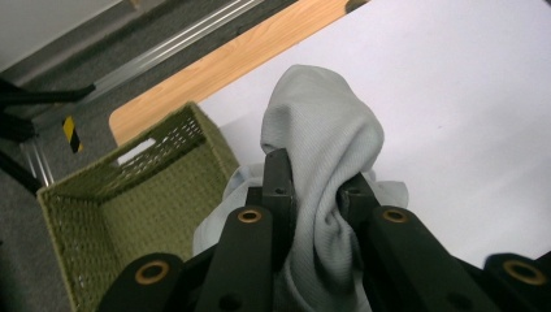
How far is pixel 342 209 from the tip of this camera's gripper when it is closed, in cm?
3.1

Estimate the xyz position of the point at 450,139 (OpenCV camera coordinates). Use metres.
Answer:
(0.282, -0.027, 0.453)

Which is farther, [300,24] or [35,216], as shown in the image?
[35,216]

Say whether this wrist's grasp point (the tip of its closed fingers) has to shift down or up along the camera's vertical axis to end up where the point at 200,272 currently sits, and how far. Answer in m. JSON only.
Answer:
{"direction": "down", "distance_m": 0.027}

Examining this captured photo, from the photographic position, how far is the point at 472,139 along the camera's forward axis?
44.9 cm

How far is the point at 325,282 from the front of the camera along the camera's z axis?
8.3 centimetres

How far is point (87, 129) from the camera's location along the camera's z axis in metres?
1.262

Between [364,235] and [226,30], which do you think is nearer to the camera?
[364,235]

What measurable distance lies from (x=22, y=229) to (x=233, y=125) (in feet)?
4.065

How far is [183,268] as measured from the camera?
0.202ft

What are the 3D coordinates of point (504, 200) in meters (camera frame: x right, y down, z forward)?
(0.347, 0.068, 0.423)

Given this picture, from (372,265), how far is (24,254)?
5.090ft

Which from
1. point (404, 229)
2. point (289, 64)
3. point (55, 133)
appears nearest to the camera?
point (404, 229)

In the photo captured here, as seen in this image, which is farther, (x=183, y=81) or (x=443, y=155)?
(x=183, y=81)

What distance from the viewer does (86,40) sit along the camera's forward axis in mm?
1341

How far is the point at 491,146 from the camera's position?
44.3 cm

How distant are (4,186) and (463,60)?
1713mm

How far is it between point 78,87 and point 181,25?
568 millimetres

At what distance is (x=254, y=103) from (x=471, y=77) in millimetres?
373

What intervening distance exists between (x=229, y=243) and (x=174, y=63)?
4.534ft

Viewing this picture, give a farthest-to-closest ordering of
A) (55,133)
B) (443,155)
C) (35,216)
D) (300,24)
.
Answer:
(55,133) > (35,216) > (300,24) > (443,155)

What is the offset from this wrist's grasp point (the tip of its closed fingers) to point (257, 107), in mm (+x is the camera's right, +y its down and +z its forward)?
(-42, -90, 398)

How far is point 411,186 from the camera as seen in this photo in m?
0.446

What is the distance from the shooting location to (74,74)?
1341 millimetres

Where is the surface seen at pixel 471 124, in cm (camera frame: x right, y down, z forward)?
(31.7, -5.2, 45.4)

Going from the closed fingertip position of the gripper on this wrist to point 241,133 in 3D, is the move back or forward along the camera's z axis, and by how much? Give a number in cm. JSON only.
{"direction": "forward", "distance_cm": 39.2}

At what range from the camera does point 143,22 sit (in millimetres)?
1352
